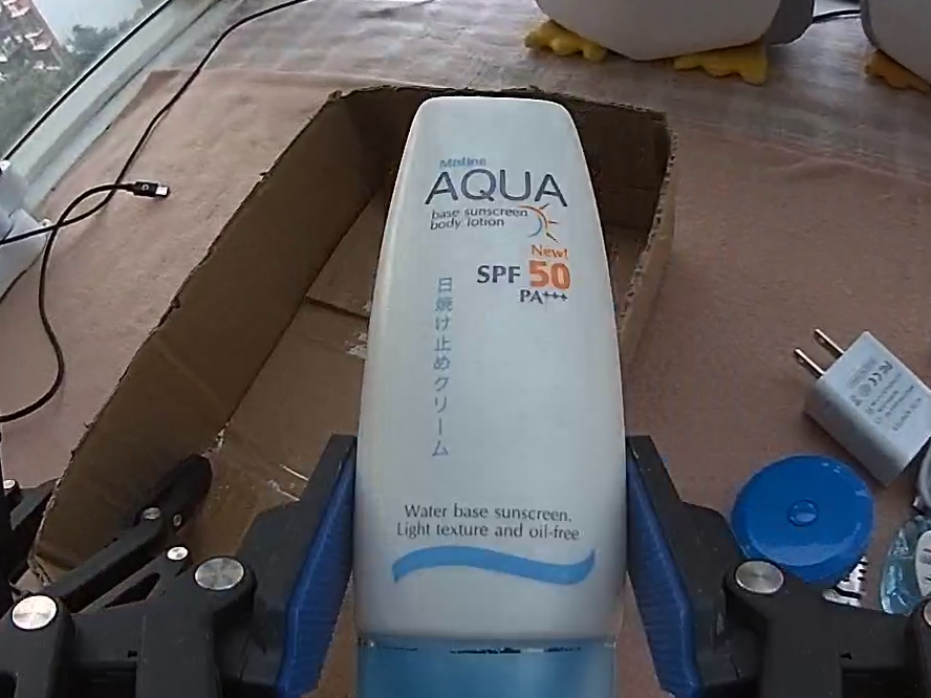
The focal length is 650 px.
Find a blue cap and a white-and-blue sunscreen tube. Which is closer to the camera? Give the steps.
Blue cap: at (801, 515), depth ≈ 18.5 cm
White-and-blue sunscreen tube: at (493, 400), depth ≈ 10.1 cm
Compare the depths: 10.1 < 18.5
Closer: white-and-blue sunscreen tube
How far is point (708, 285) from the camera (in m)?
0.265
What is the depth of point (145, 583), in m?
0.171
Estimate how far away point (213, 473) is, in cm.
25.6
